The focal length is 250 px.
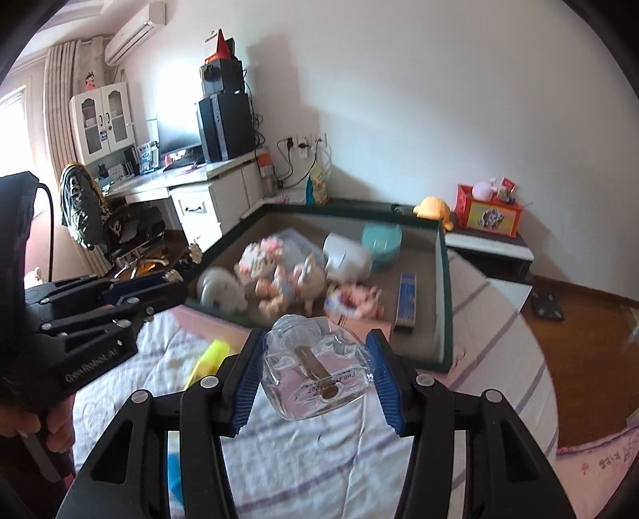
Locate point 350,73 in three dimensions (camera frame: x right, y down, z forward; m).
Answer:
(0.179, -1.024, 0.941)

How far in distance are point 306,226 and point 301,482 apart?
0.343 m

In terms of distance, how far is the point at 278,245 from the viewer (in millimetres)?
284

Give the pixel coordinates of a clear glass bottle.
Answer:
[316, 379]

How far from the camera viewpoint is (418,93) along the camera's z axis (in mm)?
896

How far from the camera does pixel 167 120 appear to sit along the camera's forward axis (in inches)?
48.70

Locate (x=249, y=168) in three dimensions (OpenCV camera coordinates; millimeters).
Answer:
(-358, -569, 1218)

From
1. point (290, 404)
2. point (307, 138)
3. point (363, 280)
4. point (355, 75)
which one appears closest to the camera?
point (290, 404)

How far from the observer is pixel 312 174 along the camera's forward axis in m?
1.194

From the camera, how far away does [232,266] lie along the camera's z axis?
0.326 m

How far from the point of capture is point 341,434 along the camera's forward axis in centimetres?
15.9

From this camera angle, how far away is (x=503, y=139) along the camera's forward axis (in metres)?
0.841

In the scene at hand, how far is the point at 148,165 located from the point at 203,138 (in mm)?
1080

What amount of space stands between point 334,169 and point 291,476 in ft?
4.536

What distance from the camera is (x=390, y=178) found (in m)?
1.222

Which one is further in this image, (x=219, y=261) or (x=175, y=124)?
(x=175, y=124)

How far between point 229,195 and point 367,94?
878mm
